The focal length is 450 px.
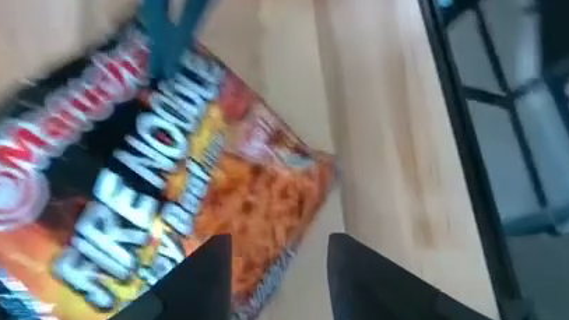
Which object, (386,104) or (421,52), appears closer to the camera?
(386,104)

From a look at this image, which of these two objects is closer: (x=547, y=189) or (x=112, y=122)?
(x=112, y=122)

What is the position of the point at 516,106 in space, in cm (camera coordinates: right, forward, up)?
(100.0, 205.9, 22.8)

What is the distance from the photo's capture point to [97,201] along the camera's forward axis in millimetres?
131

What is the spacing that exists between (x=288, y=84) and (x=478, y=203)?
0.135 meters

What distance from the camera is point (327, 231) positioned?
0.706ft

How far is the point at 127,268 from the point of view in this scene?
5.02 inches

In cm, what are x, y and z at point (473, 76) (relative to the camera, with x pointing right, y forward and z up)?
(79.1, 199.8, 35.3)

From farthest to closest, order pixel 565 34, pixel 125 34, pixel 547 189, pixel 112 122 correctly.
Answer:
1. pixel 565 34
2. pixel 547 189
3. pixel 125 34
4. pixel 112 122

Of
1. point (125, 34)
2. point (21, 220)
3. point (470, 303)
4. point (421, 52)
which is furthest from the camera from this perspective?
point (421, 52)

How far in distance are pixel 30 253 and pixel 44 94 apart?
0.053 metres

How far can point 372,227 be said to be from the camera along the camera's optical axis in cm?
23.0

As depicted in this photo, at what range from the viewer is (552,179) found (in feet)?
6.188

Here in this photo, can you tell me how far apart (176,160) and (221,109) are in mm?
31

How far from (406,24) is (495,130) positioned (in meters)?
1.765

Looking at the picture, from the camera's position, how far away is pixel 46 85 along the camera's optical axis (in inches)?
5.60

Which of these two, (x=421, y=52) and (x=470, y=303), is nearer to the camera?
(x=470, y=303)

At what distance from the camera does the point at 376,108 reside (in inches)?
10.58

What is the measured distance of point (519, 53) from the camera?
2.260 meters

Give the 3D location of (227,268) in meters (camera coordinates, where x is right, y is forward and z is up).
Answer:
(-0.011, 0.085, -0.021)

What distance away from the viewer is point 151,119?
0.506ft
